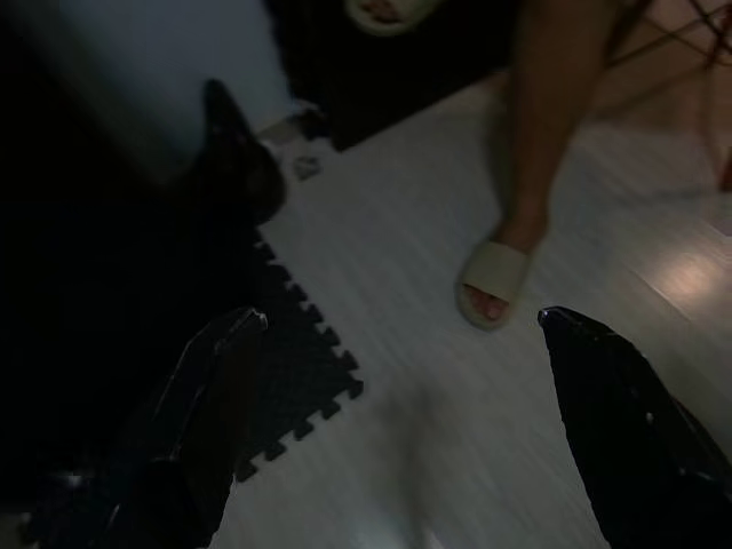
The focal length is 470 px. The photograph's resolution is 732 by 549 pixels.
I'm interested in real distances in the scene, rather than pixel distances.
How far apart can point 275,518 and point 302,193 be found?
614 millimetres

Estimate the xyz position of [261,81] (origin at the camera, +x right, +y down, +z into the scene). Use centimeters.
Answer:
(-20.9, -37.1, 91.8)

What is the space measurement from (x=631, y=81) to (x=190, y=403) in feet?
4.173

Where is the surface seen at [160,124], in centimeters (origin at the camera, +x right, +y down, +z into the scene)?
(-38.5, -27.4, 87.2)

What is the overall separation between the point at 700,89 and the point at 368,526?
1139 millimetres

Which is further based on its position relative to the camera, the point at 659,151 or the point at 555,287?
the point at 659,151

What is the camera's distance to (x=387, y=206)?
97.2cm

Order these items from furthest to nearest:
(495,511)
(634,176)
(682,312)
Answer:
(634,176) > (682,312) > (495,511)

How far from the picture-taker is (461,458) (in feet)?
2.459

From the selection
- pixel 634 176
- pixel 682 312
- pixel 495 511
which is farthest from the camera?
pixel 634 176

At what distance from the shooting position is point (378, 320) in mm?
865

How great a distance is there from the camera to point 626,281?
86.3 centimetres

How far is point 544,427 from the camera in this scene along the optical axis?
0.760 metres

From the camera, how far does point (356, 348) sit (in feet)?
2.775

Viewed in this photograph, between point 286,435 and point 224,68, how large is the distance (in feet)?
2.175

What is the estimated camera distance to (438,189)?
98.1 cm

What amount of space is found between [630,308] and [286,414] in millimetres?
633

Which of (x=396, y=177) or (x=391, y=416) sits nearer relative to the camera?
(x=391, y=416)

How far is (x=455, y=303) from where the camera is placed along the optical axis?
2.853 ft

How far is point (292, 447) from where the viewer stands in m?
0.779

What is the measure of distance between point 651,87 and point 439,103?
0.479 m

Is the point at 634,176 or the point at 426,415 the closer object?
the point at 426,415

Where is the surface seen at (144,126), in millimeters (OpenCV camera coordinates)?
(-410, -267, 862)
